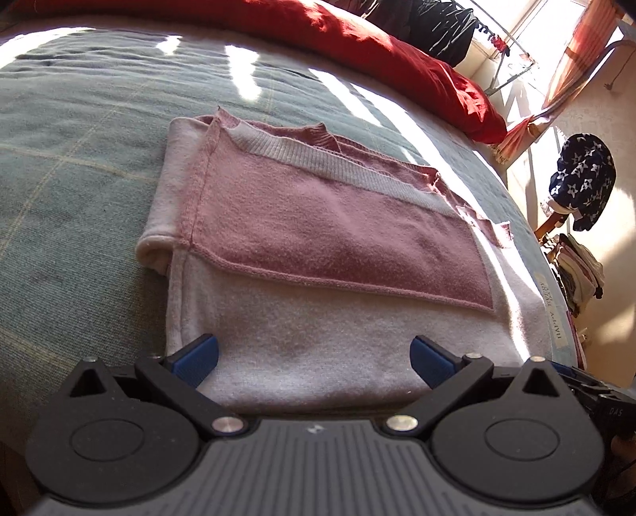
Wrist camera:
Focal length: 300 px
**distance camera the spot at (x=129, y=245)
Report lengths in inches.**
Roughly 6.2 inches

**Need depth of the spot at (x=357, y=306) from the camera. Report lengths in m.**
Roughly 0.196 metres

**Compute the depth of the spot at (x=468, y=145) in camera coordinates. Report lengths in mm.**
Roughly 789 millimetres

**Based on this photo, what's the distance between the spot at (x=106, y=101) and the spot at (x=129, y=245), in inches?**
Roughly 8.2 inches

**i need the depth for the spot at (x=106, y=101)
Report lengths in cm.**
Roughly 22.1 centimetres

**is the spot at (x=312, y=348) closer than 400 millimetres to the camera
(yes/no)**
Yes

